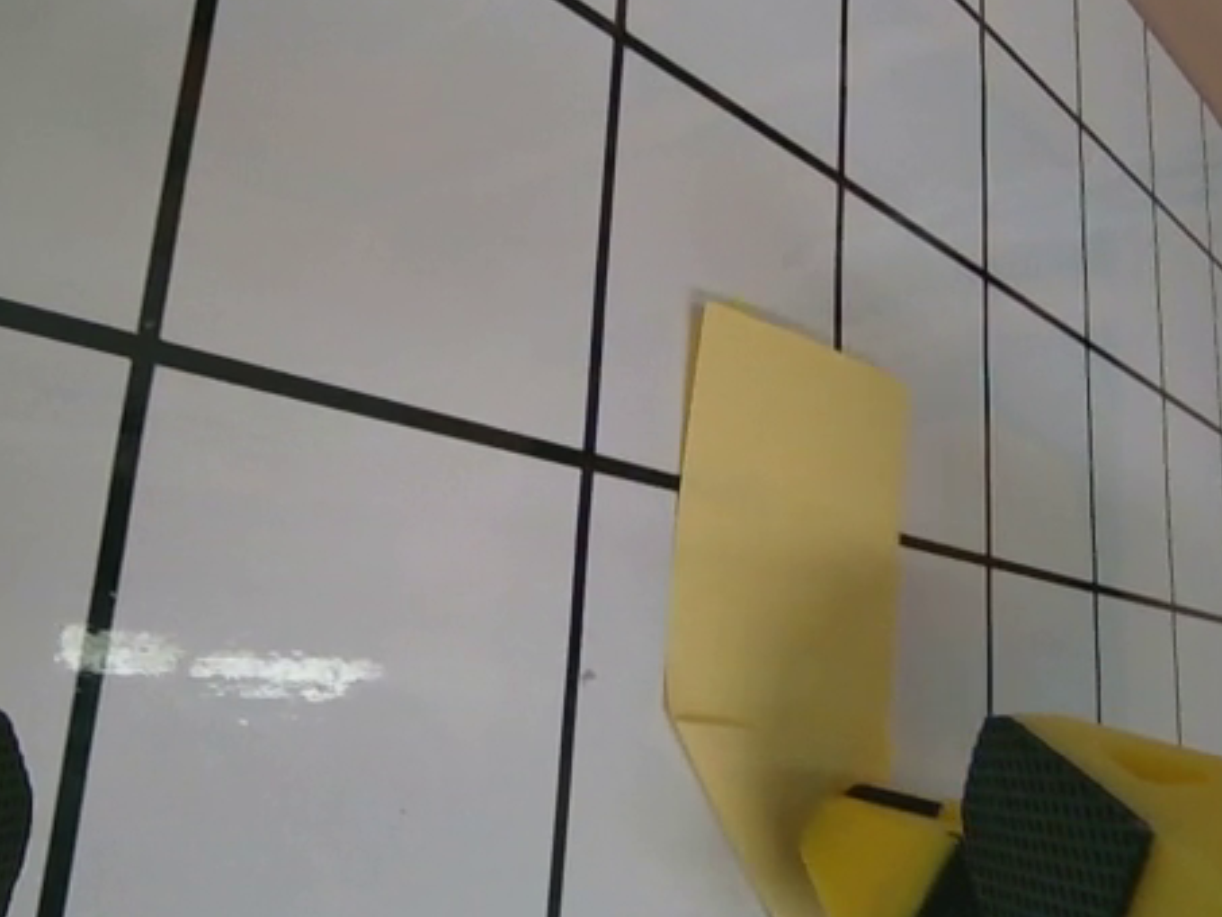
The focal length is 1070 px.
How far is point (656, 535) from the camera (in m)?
0.237
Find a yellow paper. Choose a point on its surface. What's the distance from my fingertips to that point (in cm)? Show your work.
Where the fingertips would meet: at (496, 761), depth ~ 9.4 cm
Yellow paper: at (794, 440), depth ~ 27.9 cm
Forward = object depth - fingertip depth = 27.9 - 9.4 = 18.5 cm
Right of the fingertips ~ 8.1 cm
Down from the fingertips ~ -1.6 cm
Total distance = sqrt(forward**2 + right**2 + down**2) = sqrt(18.5**2 + 8.1**2 + (-1.6)**2) = 20.3 cm
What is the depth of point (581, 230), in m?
0.231
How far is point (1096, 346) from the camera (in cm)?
44.8
